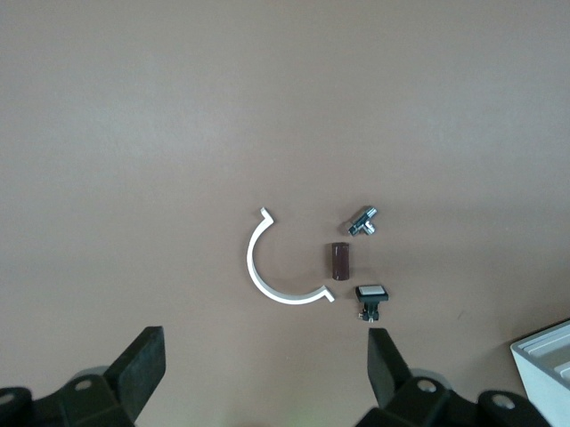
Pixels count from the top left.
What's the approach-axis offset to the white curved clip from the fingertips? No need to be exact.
Roughly 42 centimetres.

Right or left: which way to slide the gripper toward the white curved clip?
That's right.

